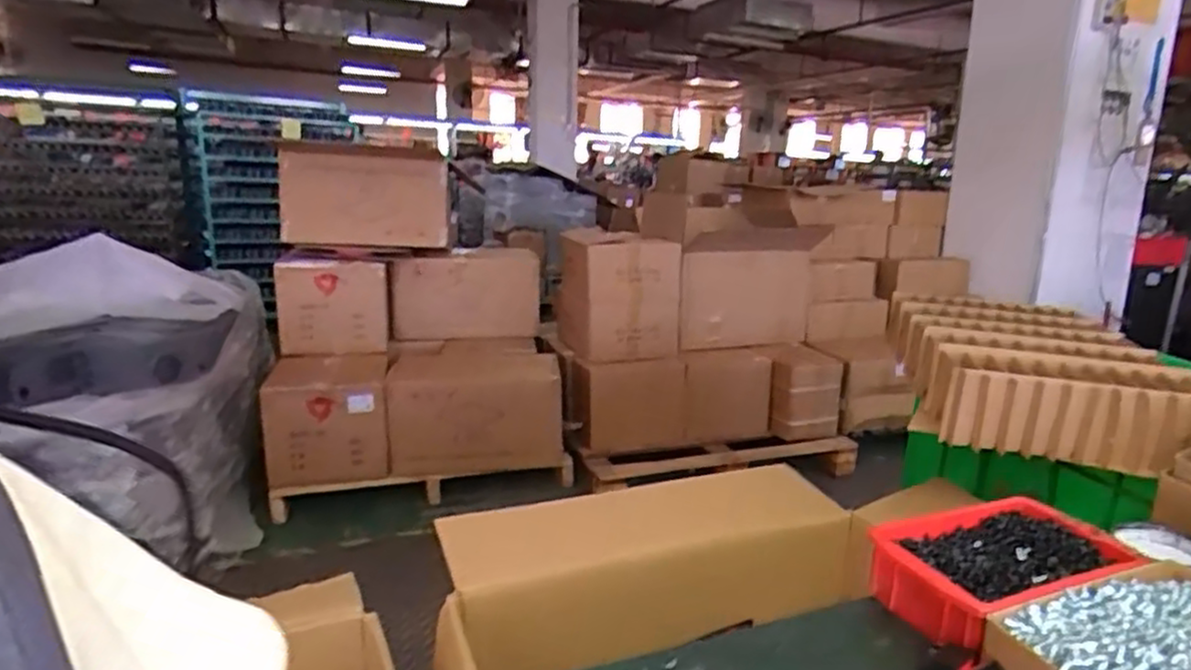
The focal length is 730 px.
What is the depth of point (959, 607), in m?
0.58
